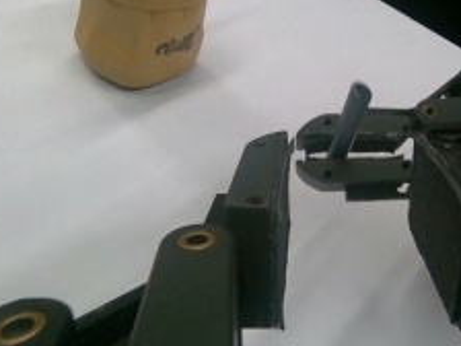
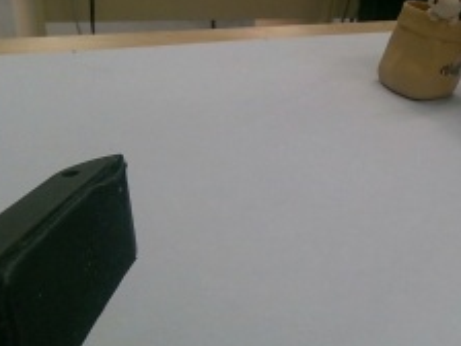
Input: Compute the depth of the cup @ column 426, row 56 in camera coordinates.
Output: 0.372 metres, roughly.
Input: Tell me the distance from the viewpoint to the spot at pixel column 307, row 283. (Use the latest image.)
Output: About 0.204 metres from the camera.
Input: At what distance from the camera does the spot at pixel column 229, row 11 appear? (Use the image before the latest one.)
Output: Approximately 0.413 metres.
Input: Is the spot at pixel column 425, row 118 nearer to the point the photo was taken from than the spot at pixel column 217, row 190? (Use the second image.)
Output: no
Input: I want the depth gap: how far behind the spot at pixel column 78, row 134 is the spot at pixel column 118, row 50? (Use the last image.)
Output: I'd say 0.128 metres.
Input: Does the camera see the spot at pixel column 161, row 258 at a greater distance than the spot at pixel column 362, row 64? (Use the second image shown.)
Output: no
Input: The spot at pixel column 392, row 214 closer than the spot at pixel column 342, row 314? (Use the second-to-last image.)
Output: no
